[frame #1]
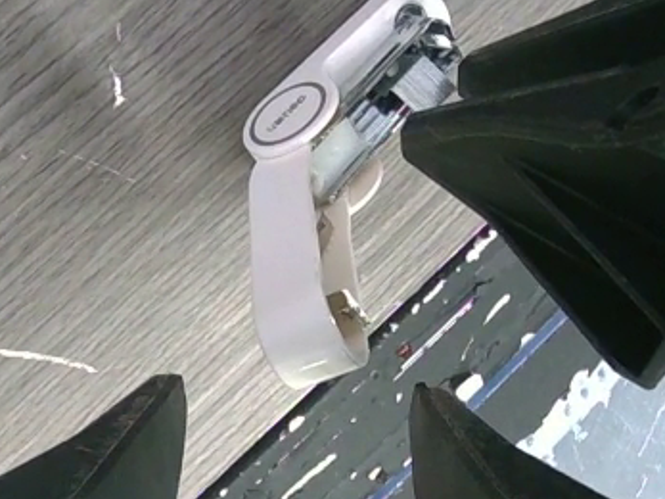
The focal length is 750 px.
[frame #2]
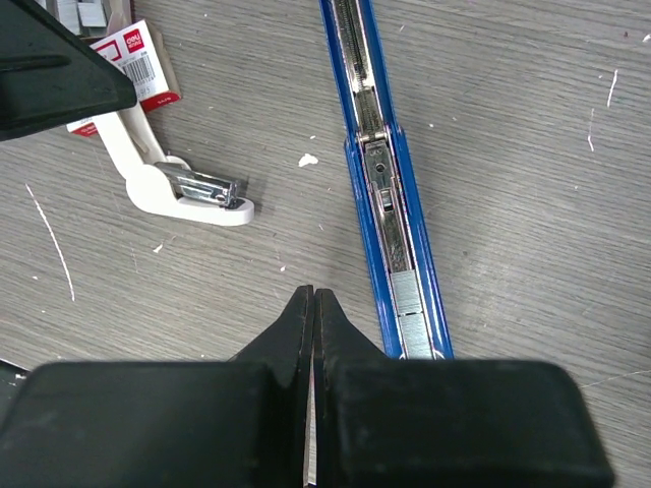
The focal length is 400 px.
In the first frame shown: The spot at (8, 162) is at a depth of 6.4 inches.
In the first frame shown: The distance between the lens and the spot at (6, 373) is 7.1 inches.
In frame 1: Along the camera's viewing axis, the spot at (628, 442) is 14.6 inches out.
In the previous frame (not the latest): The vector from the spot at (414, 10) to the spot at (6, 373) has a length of 5.4 inches.
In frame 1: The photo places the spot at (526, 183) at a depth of 6.2 inches.
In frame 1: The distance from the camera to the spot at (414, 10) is 7.8 inches.
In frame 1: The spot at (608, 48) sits 6.2 inches from the camera.
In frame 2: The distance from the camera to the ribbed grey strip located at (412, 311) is 7.7 inches.
